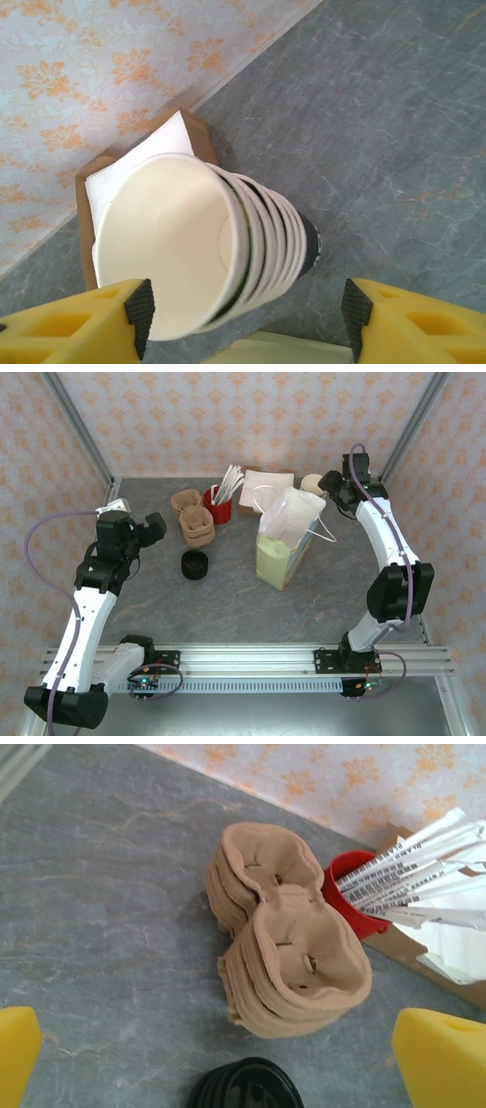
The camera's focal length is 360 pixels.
- How far sideways must you move the gripper to be aligned with the brown pulp cup carriers at column 287, row 944?
- It's 7 cm to the right.
- would 54 cm of forward travel leave the gripper short of the brown pulp cup carriers at column 287, row 944
Answer yes or no.
- No
